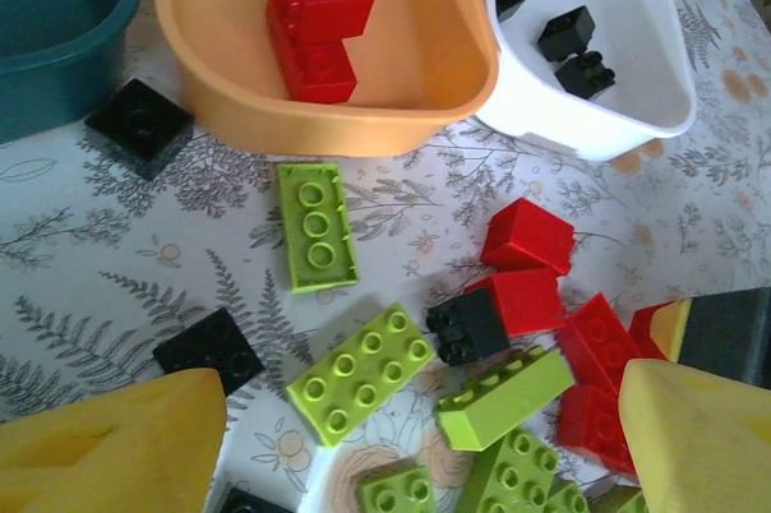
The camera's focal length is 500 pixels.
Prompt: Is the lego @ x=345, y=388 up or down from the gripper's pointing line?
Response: down

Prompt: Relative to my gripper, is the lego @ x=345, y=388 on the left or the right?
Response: left

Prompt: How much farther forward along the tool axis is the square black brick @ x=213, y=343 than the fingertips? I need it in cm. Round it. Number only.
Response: 8

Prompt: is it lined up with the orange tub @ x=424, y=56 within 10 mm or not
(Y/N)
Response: N

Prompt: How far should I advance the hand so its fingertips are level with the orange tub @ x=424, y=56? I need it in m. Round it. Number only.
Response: 0.26

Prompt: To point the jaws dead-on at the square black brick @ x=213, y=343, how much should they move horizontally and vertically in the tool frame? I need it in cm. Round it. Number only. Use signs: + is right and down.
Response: (-8, 6)

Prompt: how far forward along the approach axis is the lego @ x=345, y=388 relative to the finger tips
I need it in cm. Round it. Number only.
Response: 9

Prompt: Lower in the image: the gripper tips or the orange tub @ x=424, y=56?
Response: the gripper tips

